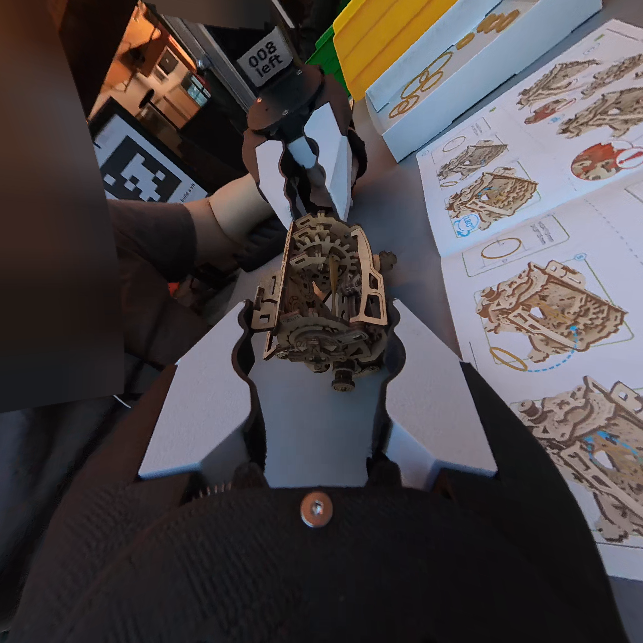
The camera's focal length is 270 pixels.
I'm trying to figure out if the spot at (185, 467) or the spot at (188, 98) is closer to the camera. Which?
the spot at (185, 467)
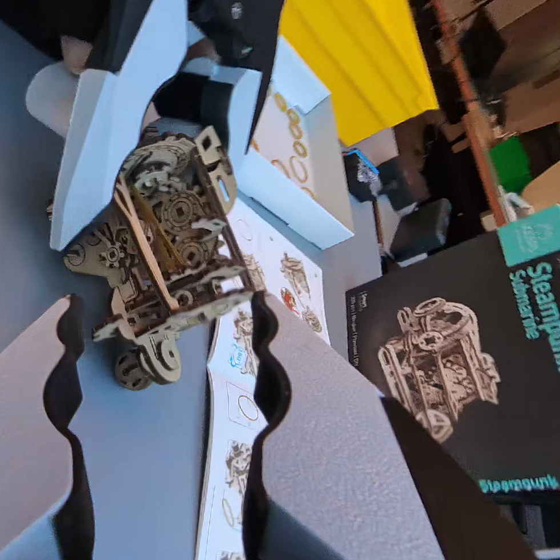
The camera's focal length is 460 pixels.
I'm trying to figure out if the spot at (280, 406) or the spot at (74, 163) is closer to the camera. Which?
the spot at (280, 406)
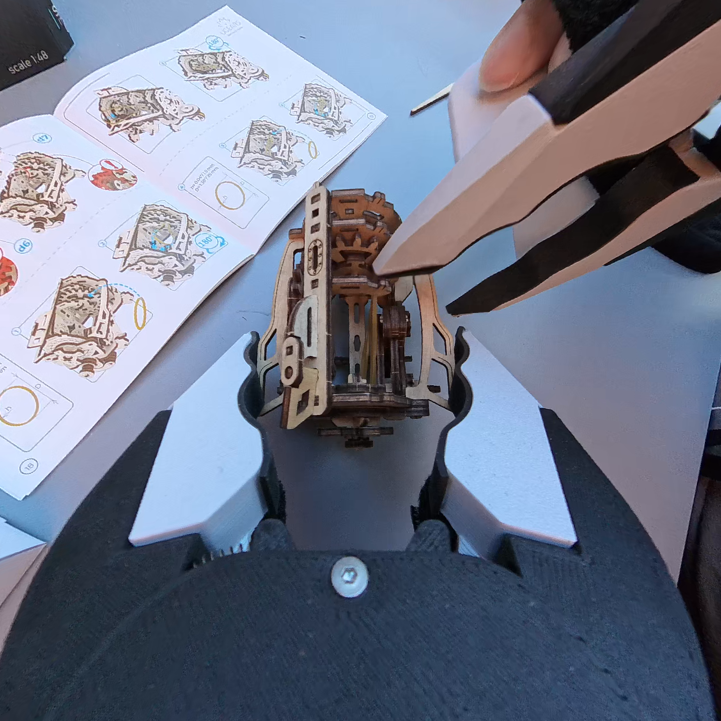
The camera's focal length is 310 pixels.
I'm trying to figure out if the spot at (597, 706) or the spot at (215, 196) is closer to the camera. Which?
the spot at (597, 706)
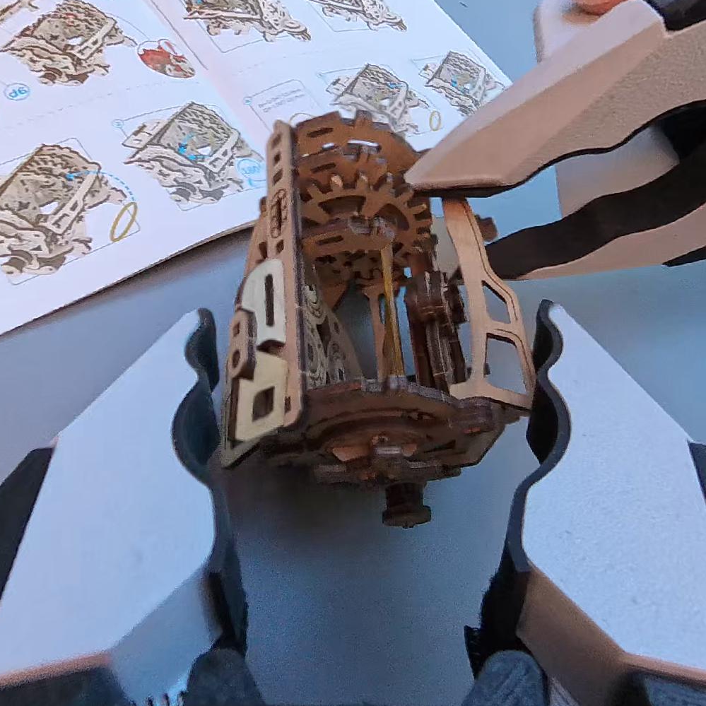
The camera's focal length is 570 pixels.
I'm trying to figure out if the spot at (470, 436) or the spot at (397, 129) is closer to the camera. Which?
the spot at (470, 436)
